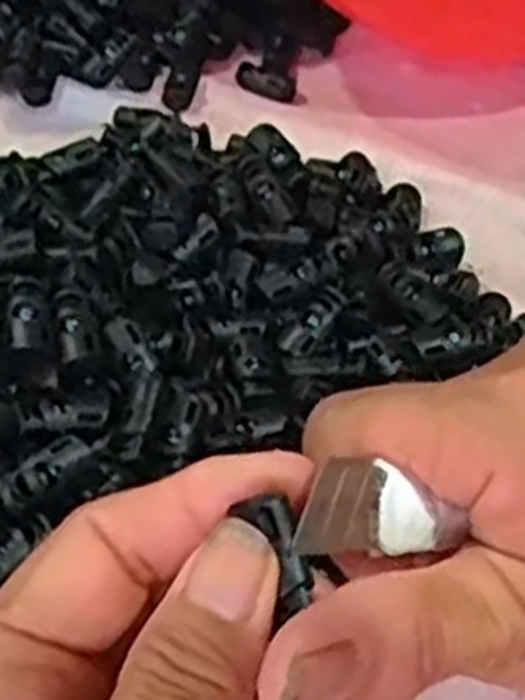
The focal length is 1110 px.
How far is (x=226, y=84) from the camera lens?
1.644ft

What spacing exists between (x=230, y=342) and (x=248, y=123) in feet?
0.48

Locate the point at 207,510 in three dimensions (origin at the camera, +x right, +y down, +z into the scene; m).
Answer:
(-0.010, 0.031, 0.212)

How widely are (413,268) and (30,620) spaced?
0.22m

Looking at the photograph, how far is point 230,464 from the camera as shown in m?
0.21

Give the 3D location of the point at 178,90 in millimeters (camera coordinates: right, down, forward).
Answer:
(-35, -110, 491)

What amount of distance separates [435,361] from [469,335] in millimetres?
16

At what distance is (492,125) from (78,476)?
245mm

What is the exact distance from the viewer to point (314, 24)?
20.21 inches

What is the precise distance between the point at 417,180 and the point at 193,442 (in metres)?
0.16

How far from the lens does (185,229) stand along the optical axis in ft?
1.25

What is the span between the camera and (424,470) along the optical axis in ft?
0.72

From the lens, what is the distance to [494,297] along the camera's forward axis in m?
0.39

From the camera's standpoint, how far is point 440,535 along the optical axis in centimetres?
22.6

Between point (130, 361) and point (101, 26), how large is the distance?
223mm

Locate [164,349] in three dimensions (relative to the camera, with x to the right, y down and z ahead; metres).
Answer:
(-0.030, 0.000, 0.353)

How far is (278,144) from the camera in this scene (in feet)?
1.34

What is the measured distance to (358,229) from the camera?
395mm
